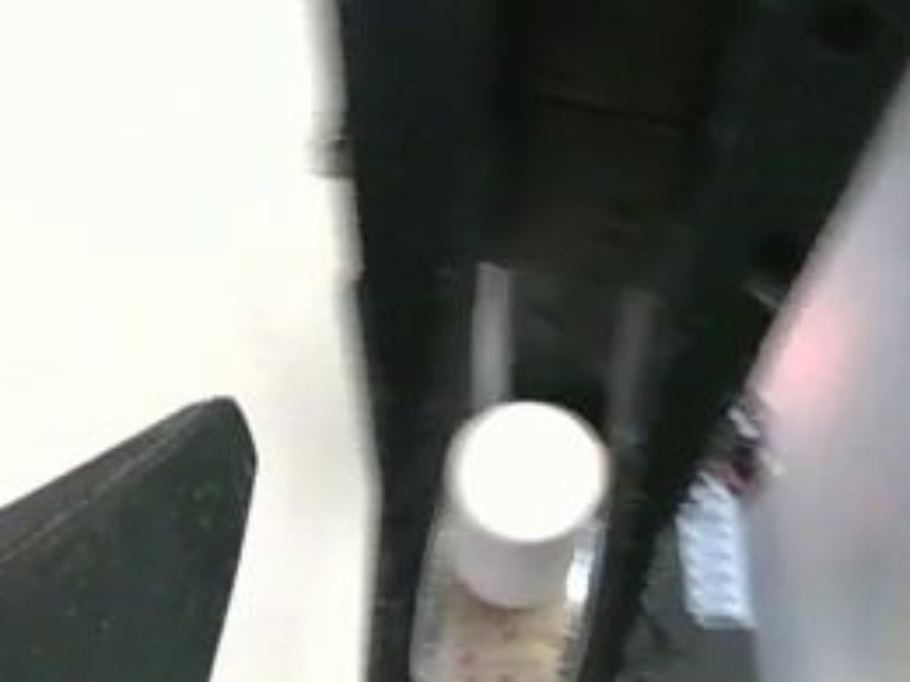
Question: Hey, how wide's the white cylindrical cap at 526,463?
Answer: Approximately 0.7 inches.

Question: Compute the depth of the white cylindrical cap at 526,463 in camera coordinates.
Answer: Approximately 6.0 inches.

